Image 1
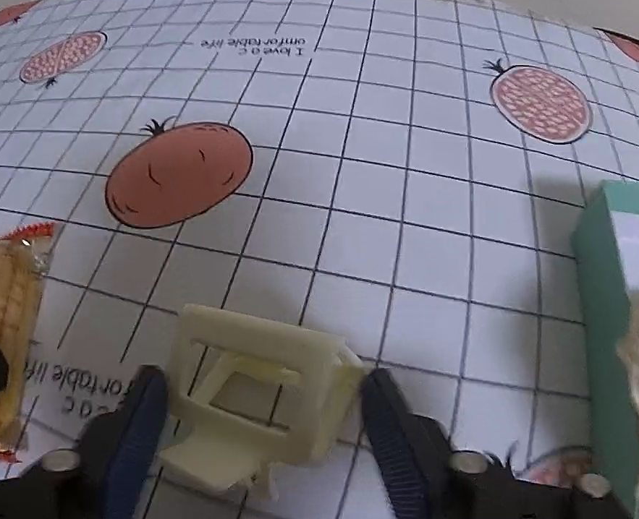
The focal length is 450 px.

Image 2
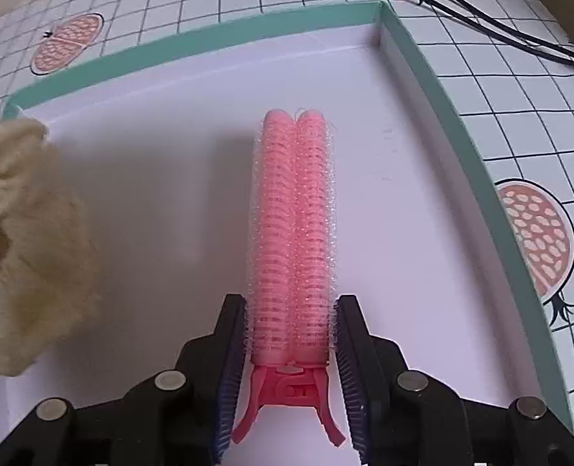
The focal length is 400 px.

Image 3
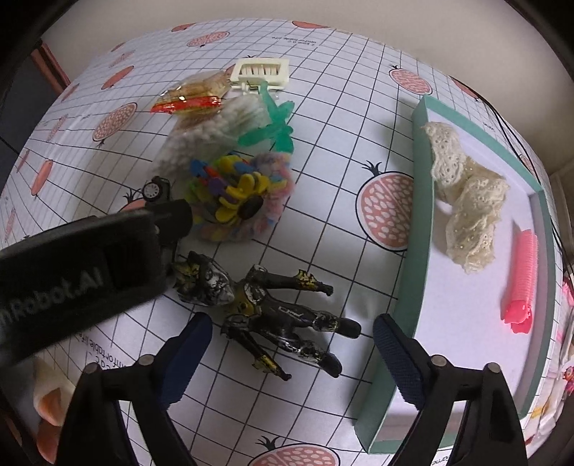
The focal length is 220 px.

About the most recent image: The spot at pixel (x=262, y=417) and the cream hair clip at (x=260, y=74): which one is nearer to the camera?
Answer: The spot at pixel (x=262, y=417).
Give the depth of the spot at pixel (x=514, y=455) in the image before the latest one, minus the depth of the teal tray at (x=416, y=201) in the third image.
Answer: -78 mm.
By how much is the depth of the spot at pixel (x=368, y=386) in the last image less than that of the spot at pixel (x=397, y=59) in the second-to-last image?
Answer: 73 mm.
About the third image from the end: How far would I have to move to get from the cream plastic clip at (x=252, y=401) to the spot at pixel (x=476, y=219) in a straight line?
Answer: 113 mm.
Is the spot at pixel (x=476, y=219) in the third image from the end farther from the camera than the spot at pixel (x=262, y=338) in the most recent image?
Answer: Yes.
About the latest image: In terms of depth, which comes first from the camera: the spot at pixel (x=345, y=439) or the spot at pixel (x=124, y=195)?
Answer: The spot at pixel (x=345, y=439).
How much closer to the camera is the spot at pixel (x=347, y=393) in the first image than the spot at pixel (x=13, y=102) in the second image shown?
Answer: 72 mm.
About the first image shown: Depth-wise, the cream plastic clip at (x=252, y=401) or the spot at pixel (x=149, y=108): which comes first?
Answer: The cream plastic clip at (x=252, y=401).
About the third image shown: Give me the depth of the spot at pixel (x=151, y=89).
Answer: 179 mm.
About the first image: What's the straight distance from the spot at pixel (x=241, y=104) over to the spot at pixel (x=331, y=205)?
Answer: 82 mm.
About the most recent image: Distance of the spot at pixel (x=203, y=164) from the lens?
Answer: 110 mm.
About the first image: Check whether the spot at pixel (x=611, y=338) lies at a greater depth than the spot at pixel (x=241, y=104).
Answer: No.
